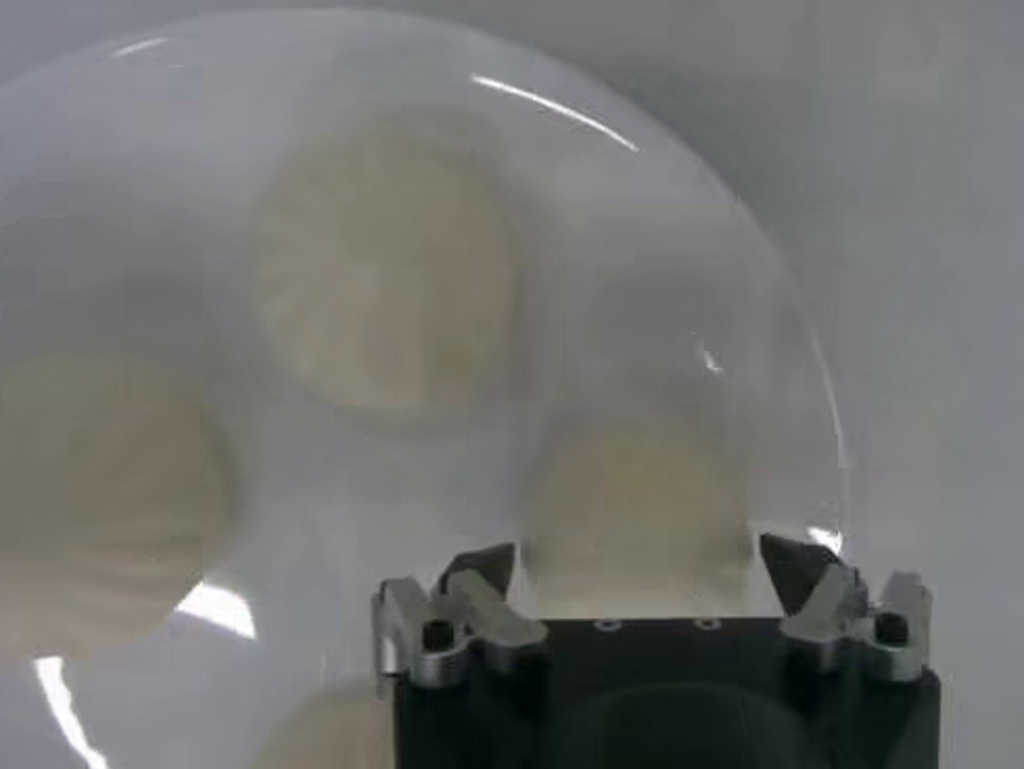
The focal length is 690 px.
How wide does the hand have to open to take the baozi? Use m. 0.080
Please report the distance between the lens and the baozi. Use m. 0.221
